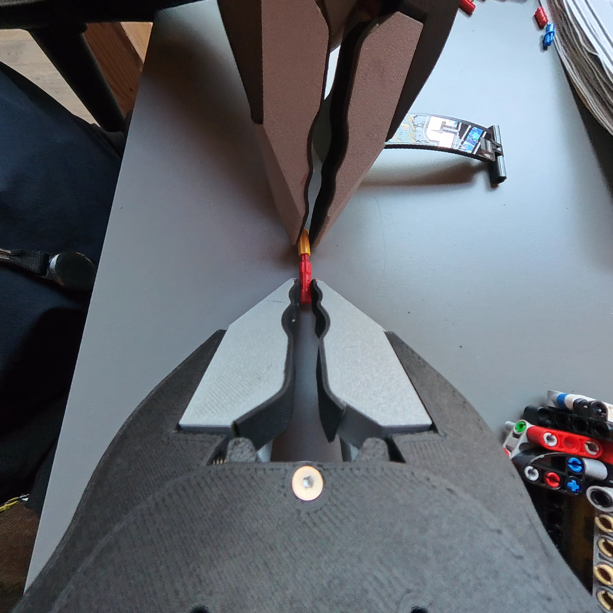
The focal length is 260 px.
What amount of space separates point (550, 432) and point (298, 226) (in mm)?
147

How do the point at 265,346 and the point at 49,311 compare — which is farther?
the point at 49,311

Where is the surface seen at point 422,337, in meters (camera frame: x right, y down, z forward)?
(0.066, 0.018, 0.146)

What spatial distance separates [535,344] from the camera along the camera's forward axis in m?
0.142

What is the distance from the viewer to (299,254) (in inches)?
6.02

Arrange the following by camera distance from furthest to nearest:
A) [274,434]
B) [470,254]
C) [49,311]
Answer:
[49,311]
[470,254]
[274,434]

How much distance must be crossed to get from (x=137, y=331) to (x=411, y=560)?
16.6 centimetres

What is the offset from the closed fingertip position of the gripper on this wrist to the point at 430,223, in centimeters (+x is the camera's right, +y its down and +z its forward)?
(7.9, -3.8, 1.0)

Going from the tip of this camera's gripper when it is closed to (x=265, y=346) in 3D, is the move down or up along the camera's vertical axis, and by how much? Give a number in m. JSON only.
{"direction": "down", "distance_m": 0.028}

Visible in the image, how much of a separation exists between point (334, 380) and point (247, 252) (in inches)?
4.48

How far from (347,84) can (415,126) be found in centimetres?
7.1

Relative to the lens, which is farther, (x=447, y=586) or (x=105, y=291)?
(x=105, y=291)

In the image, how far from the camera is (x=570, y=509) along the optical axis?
10.7cm

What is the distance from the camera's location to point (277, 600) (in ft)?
0.122

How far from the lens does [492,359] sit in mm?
141

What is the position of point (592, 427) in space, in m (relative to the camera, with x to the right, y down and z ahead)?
(0.117, 0.050, 0.105)

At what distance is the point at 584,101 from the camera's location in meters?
0.174

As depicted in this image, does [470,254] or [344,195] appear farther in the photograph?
[470,254]

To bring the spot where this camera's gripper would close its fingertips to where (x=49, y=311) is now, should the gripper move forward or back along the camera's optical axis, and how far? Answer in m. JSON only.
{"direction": "forward", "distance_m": 0.033}

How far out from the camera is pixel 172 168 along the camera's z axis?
0.596 feet

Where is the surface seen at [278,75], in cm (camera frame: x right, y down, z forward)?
(-1.0, -8.7, 9.7)

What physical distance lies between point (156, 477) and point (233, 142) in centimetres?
20.3

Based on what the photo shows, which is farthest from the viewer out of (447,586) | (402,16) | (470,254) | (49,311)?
(49,311)

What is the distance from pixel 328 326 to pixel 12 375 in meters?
0.243

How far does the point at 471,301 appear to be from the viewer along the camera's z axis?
0.149 m

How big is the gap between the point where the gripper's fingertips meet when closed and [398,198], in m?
0.084

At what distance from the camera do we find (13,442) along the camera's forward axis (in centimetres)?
21.3
